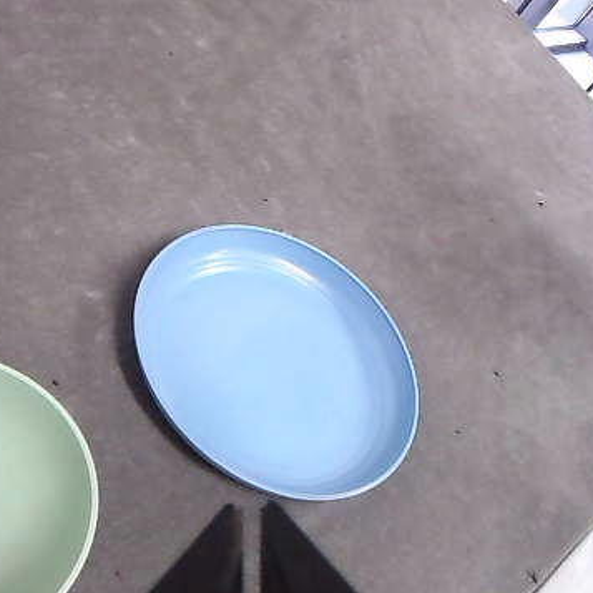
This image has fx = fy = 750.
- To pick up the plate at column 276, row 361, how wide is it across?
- About 0.20 meters
